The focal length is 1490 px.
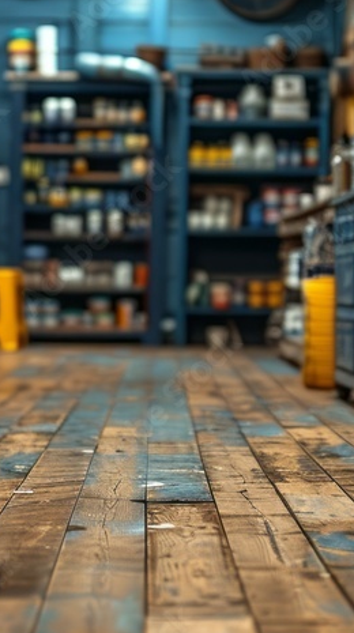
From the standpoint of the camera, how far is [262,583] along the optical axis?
2875 mm

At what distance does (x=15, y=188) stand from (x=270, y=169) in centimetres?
220

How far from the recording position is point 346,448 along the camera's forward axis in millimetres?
5152

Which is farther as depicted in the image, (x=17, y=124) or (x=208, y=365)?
(x=17, y=124)

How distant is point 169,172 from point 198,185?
0.28 meters

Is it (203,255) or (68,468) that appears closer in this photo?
(68,468)

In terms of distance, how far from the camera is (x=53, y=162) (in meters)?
13.2

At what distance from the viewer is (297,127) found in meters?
13.0

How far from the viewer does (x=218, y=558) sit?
10.2ft

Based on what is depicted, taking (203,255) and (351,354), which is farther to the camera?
(203,255)

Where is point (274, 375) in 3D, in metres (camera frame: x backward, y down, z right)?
(-9.15, 0.35, 0.59)

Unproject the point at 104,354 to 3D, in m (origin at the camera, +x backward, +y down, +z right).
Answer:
(-11.47, 0.29, -0.56)

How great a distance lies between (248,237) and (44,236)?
6.07 feet

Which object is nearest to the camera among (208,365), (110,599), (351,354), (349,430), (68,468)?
(110,599)

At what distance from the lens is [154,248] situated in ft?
42.3

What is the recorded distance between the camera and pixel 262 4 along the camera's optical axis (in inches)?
525

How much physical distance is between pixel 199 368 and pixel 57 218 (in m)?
3.63

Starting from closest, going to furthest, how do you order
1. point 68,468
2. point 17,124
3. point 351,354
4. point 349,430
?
1. point 68,468
2. point 349,430
3. point 351,354
4. point 17,124

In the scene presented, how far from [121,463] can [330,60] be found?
884 cm

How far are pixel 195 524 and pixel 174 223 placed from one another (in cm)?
998

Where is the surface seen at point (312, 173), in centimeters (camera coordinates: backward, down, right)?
(-1287, -123, 117)

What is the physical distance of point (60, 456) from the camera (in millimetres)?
4871

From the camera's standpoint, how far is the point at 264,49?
12869 mm
